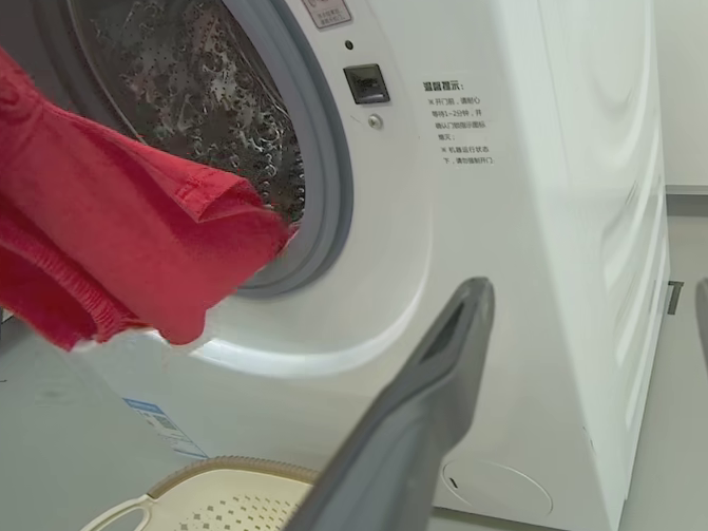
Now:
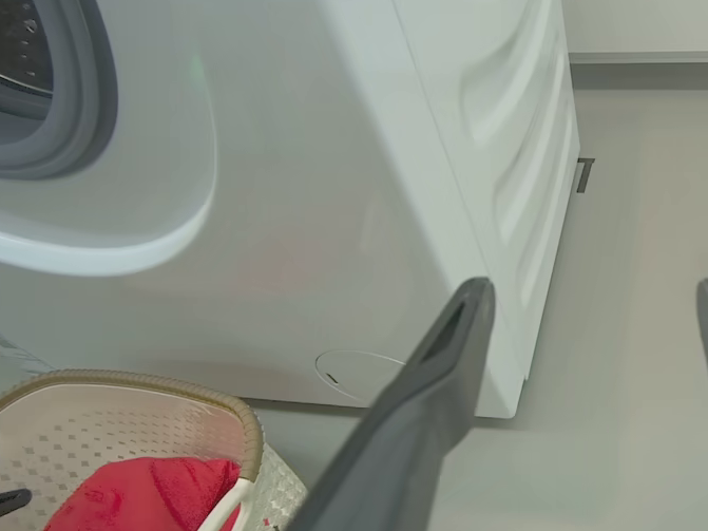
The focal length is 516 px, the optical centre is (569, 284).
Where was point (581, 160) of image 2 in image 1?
[671, 283]
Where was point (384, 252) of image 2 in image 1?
[534, 377]
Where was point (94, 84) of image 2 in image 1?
[332, 236]
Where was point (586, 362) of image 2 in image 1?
[681, 483]
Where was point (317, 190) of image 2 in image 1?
[492, 326]
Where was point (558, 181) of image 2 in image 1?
[654, 304]
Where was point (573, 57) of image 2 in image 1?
[669, 190]
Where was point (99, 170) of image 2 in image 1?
[310, 295]
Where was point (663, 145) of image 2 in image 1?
out of view
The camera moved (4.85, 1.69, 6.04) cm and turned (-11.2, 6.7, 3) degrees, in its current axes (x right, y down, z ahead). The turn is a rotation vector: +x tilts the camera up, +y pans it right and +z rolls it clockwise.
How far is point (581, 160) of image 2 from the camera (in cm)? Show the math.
Match in image 1: (671, 283)
Lens distortion: small
Corrected for the turn = (671, 283) rotated by (11.2, -6.7, -3) degrees = (608, 178)
Disparity in x = 608 - 581 = 27 px
Pixels from centre = 608 - 569 = 39 px
Depth = (focal length * move right - pixels from centre * move ahead) / disparity = (516 * 4.85 - 39 * 6.04) / 27 = (2502.6 - 235.56) / 27 = 2267.04 / 27 = 84.0 cm
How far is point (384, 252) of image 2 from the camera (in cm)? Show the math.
Match in image 1: (534, 377)
Lens distortion: small
Corrected for the turn = (534, 377) rotated by (11.2, -6.7, -3) degrees = (476, 279)
Disparity in x = 476 - 384 = 92 px
Pixels from centre = 476 - 569 = -93 px
Depth = (focal length * move right - pixels from centre * move ahead) / disparity = (516 * 4.85 - (-93) * 6.04) / 92 = (2502.6 - (-561.72)) / 92 = 3064.32 / 92 = 33.3 cm
